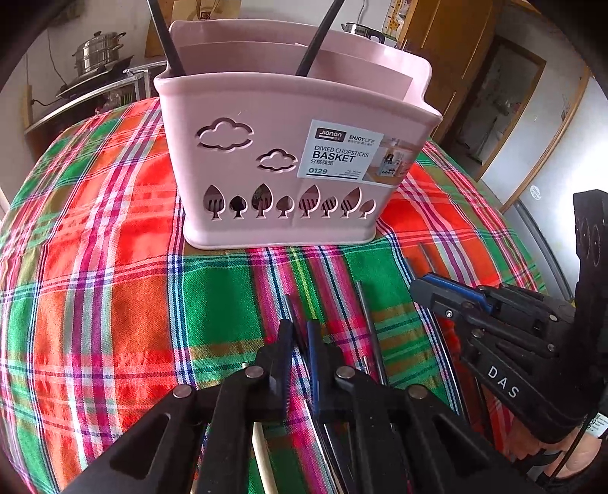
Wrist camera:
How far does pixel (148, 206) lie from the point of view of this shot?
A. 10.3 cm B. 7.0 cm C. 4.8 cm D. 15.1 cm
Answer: D
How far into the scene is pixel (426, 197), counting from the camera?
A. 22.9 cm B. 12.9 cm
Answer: A
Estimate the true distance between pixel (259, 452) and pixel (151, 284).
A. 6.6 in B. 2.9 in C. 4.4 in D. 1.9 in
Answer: C
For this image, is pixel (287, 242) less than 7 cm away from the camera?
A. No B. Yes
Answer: A
